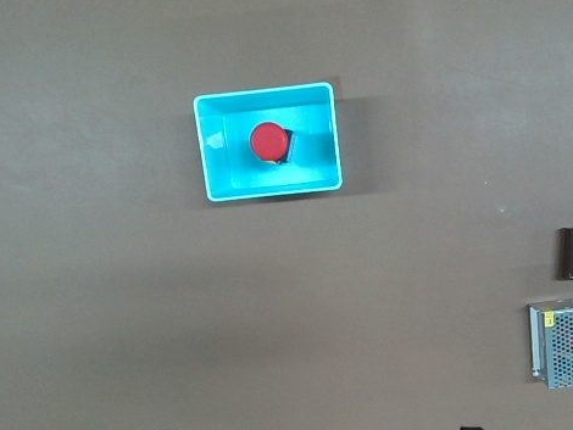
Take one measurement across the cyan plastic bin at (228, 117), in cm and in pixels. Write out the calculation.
Real size: about 15.6 cm
Edges: (201, 149), (336, 135)
Apparent size = sqrt((336 - 201)^2 + (149 - 135)^2) = 136 px
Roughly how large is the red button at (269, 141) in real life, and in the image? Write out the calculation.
Real size: about 3.9 cm
Edges: (269, 122), (269, 161)
Apparent size = 161 - 122 = 39 px
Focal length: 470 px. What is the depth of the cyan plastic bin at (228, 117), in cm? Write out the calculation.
Distance = focal length * real size / apparent size = 470 * 15.6 / 136 = 53.9 cm
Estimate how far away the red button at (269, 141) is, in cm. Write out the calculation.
Distance = focal length * real size / apparent size = 470 * 3.9 / 39 = 47.0 cm
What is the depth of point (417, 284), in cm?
58.7
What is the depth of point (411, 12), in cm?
53.0
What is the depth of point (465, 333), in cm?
59.8
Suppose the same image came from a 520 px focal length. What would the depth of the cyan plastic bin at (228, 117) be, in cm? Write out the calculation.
Distance = focal length * real size / apparent size = 520 * 15.6 / 136 = 59.6 cm
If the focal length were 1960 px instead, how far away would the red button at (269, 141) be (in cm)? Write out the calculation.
Distance = focal length * real size / apparent size = 1960 * 3.9 / 39 = 196.0 cm
